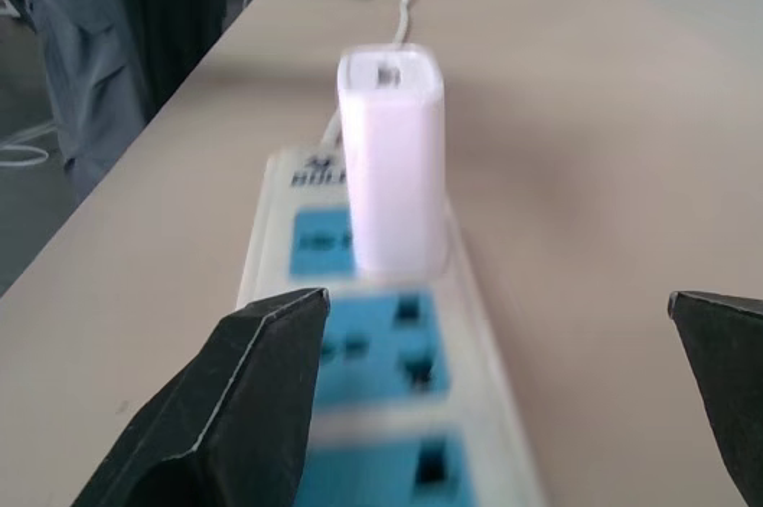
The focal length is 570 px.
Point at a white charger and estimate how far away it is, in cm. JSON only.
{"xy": [393, 120], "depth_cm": 13.2}
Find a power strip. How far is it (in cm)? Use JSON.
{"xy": [419, 445], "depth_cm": 11.5}
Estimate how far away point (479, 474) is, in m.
0.111
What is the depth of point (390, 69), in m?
0.144
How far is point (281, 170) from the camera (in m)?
0.206
